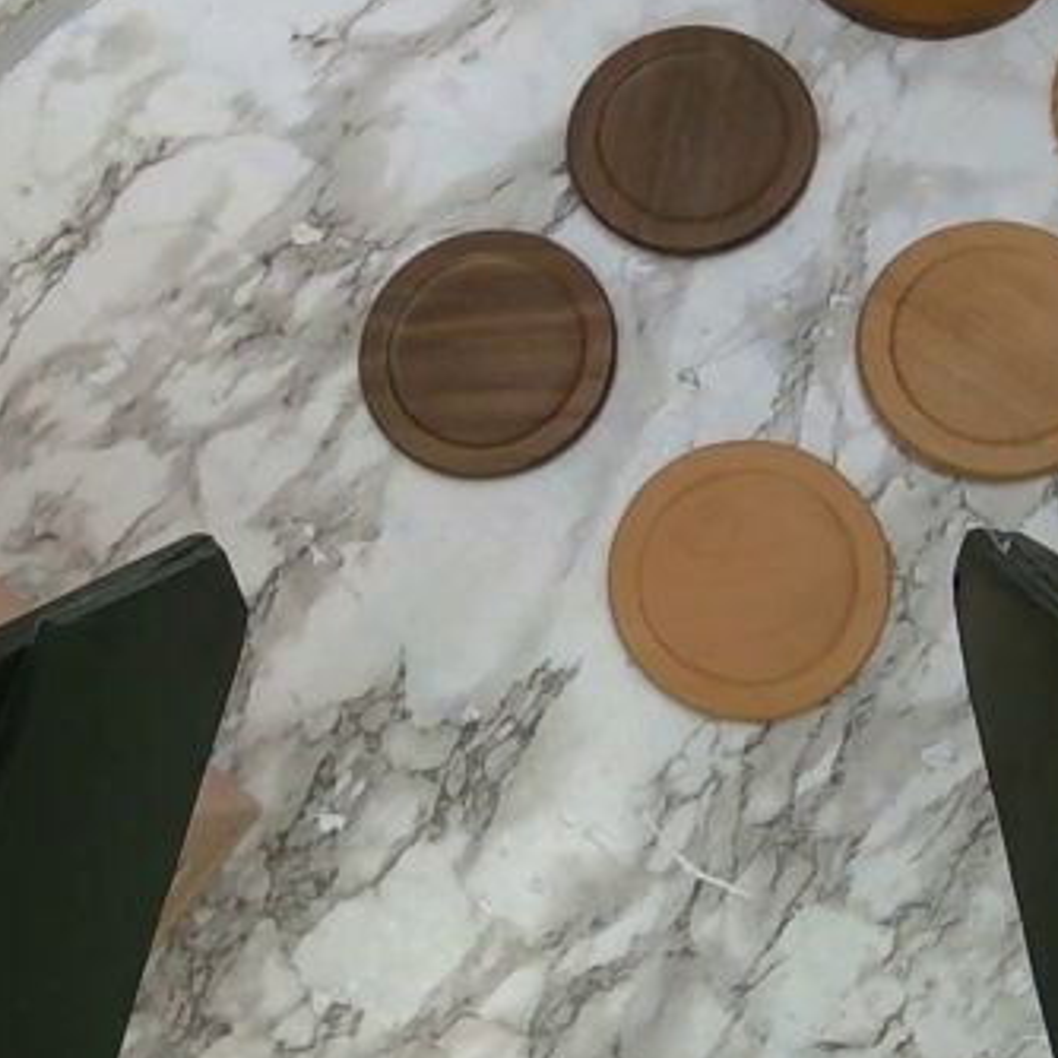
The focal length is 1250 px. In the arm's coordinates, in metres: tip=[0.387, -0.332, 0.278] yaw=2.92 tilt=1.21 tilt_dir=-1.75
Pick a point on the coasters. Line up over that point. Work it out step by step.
Coasters: at (999, 350)
Where the gripper would land: (702, 727)
Offset right in the image: about 0.100 m
Offset up in the image: about 0.119 m
Image right, in the arm's axes = (cos(yaw), sin(yaw)) = (cos(2.92), sin(2.92)) = (-0.976, 0.220)
Image up, in the arm's axes = (-sin(yaw), cos(yaw)) = (-0.220, -0.976)
Move = offset right * image right + offset up * image up = 0.100 * (-0.976, 0.220) + 0.119 * (-0.220, -0.976) = (-0.124, -0.094) m
Goal = tip + move = (0.387, -0.332) + (-0.124, -0.094) = (0.263, -0.426) m
Length of the move = sqrt((-0.124)^2 + (-0.094)^2) = 0.156 m
Already lined up (within 0.02 m)? 0.156 >= 0.02, so no
